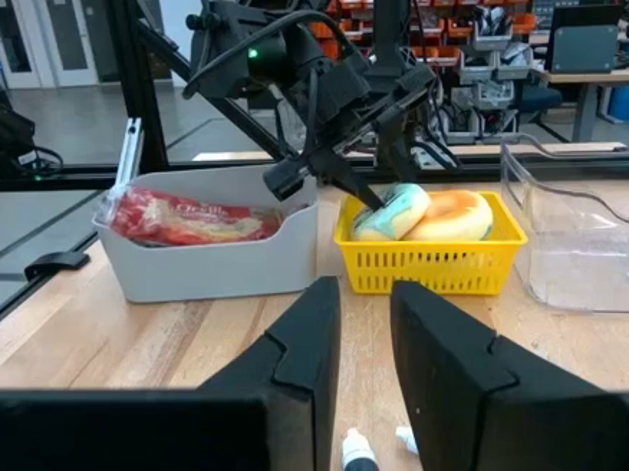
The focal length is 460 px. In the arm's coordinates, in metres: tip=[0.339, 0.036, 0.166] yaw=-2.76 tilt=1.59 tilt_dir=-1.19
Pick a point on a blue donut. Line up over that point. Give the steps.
Blue donut: at (392, 213)
Spot straight below the gripper: below the picture
Offset right in the picture ≈ 0.045 m
Offset up in the picture ≈ 0.271 m
Picture right, in the arm's axes = (cos(yaw), sin(yaw)) = (cos(-2.76), sin(-2.76)) = (-0.928, -0.372)
Picture up, in the arm's axes = (-sin(yaw), cos(yaw)) = (0.372, -0.928)
Move = offset right · picture right + offset up · picture up = 0.045 · (-0.928, -0.372) + 0.271 · (0.372, -0.928) = (0.059, -0.268) m
New position = tip + move = (0.339, 0.036) + (0.059, -0.268) = (0.398, -0.232) m
Distance to move = √(0.059² + (-0.268)²) = 0.274 m
Lined up before the move (within 0.02 m)? 0.274 ≥ 0.02, so no
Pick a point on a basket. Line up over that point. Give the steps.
Basket: at (432, 259)
Spot straight below the gripper: below the picture
Offset right in the picture ≈ 0.074 m
Offset up in the picture ≈ 0.246 m
Picture right, in the arm's axes = (cos(yaw), sin(yaw)) = (cos(-2.76), sin(-2.76)) = (-0.928, -0.372)
Picture up, in the arm's axes = (-sin(yaw), cos(yaw)) = (0.372, -0.928)
Move = offset right · picture right + offset up · picture up = 0.074 · (-0.928, -0.372) + 0.246 · (0.372, -0.928) = (0.023, -0.256) m
New position = tip + move = (0.339, 0.036) + (0.023, -0.256) = (0.362, -0.220) m
Distance to move = √(0.023² + (-0.256)²) = 0.257 m
Lined up before the move (within 0.02 m)? 0.257 ≥ 0.02, so no
